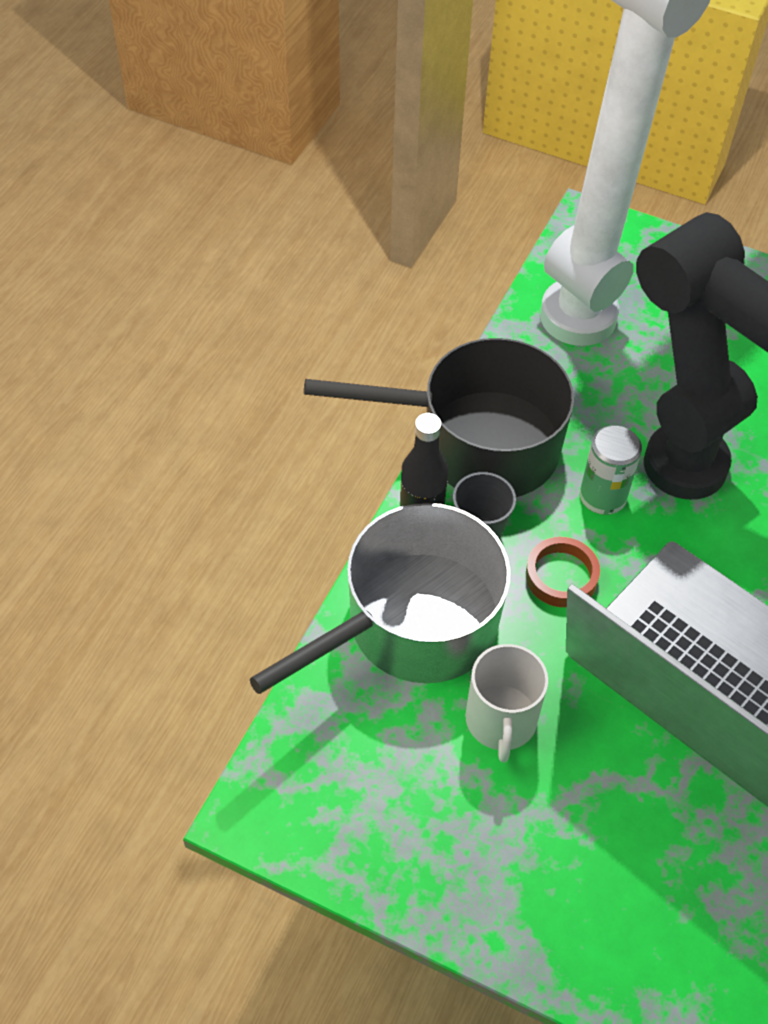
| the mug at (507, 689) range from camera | 1.6 metres |
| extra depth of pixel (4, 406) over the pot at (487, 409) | 0.9 metres |
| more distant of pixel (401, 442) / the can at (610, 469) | pixel (401, 442) |
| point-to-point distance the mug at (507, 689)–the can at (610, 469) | 0.3 metres |
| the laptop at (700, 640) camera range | 1.7 metres |
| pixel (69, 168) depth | 3.2 metres |
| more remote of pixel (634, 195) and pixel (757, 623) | pixel (634, 195) |
